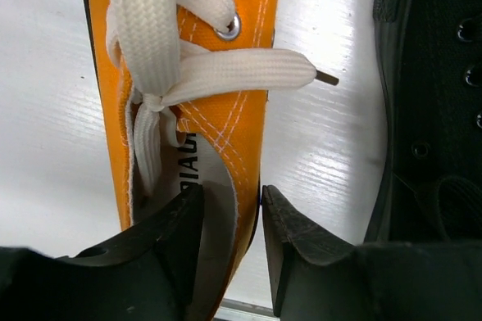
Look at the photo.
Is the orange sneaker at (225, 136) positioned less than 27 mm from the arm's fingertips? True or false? False
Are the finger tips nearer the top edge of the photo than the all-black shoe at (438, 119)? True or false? False.
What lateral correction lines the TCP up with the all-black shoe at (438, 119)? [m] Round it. From here, 0.08 m to the right.
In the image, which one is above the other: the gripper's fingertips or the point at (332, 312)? In the image, the gripper's fingertips are above the point at (332, 312).
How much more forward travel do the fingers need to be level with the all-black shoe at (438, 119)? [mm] Roughly 8 mm ahead of the tips.
